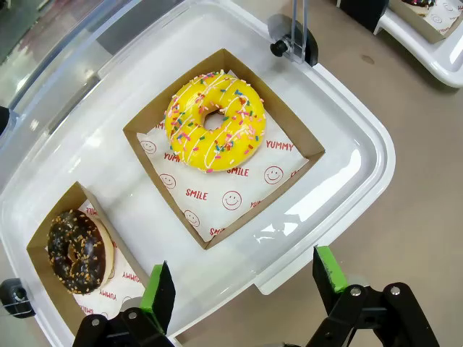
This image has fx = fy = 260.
### Width across the yellow donut @ 218,150, please.
8.8 centimetres

### the depth at the yellow donut @ 218,150?
21.7 centimetres

